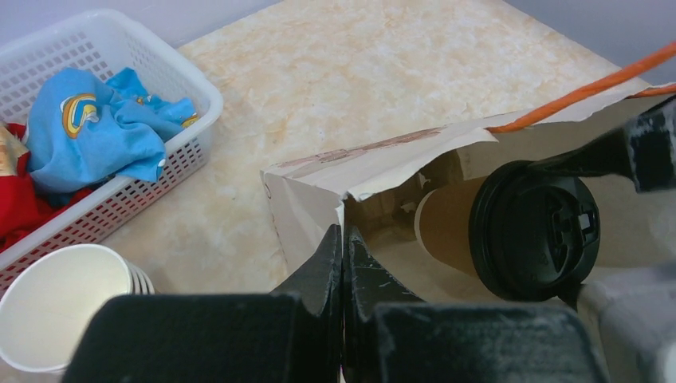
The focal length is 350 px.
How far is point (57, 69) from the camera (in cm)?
44.0
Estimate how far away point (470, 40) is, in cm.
61.3
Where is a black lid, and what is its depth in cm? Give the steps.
Position in the image: (533, 219)
Endpoints: (469, 230), (599, 230)
Span in pixels = 599 - 469 = 130 px
True span ≈ 8.1 cm
Distance from the camera = focal length × true span / span in pixels = 350 × 8.1 / 130 = 21.8 cm
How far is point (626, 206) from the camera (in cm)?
22.2
